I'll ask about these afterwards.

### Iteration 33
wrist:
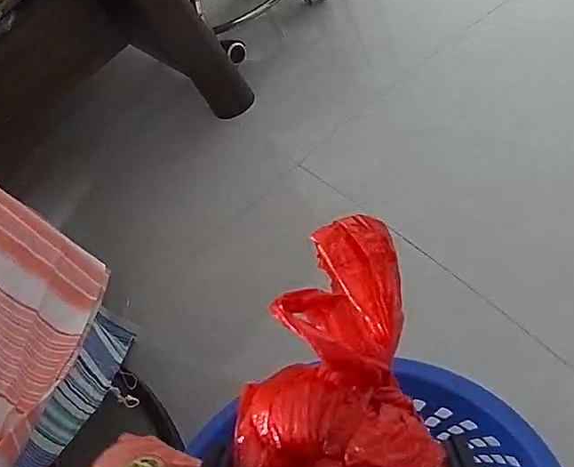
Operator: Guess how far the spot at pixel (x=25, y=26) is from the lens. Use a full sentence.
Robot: The distance from the camera to the spot at pixel (x=25, y=26) is 89.6 cm.
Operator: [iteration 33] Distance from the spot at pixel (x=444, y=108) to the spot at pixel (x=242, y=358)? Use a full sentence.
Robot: A string stretched from the spot at pixel (x=242, y=358) to the spot at pixel (x=444, y=108) would measure 44.8 cm.
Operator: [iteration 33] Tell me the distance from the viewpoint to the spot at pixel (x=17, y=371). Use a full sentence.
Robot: From where the picture was taken, the spot at pixel (x=17, y=371) is about 37.5 cm away.

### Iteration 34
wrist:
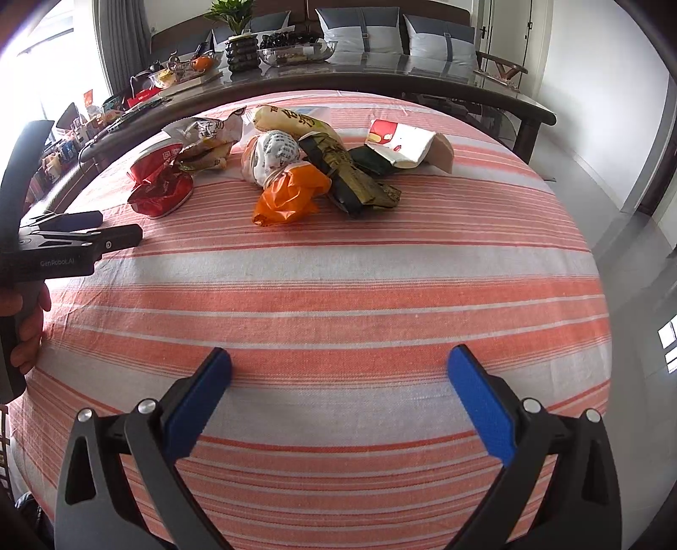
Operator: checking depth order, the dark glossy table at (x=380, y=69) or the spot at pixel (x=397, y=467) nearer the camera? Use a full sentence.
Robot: Of the two, the dark glossy table at (x=380, y=69) and the spot at pixel (x=397, y=467), the one nearest the camera is the spot at pixel (x=397, y=467).

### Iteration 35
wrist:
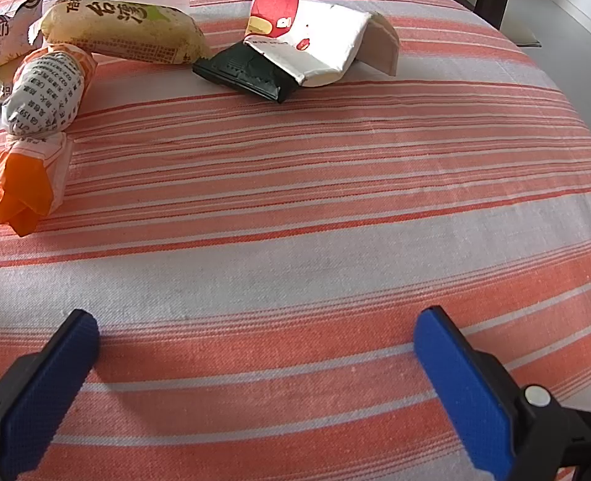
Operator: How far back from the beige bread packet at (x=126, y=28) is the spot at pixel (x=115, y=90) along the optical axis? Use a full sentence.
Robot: With the beige bread packet at (x=126, y=28) set to zero depth, the spot at pixel (x=115, y=90) sits at 2.2 cm.
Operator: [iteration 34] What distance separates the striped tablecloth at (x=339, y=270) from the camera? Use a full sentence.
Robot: The depth of the striped tablecloth at (x=339, y=270) is 14.2 cm.
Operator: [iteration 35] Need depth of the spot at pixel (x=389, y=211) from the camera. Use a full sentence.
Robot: The distance from the camera to the spot at pixel (x=389, y=211) is 14.0 cm.
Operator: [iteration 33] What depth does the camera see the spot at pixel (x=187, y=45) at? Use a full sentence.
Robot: The distance from the camera to the spot at pixel (x=187, y=45) is 81.7 cm.
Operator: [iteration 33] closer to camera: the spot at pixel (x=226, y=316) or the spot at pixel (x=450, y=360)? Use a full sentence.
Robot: Of the spot at pixel (x=226, y=316) and the spot at pixel (x=450, y=360), the one in front from the camera's view is the spot at pixel (x=450, y=360).
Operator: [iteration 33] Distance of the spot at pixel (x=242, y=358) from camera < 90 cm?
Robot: yes
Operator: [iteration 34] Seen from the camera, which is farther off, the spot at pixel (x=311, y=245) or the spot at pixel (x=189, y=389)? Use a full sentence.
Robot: Between the spot at pixel (x=189, y=389) and the spot at pixel (x=311, y=245), the one that lies farther from the camera is the spot at pixel (x=311, y=245).
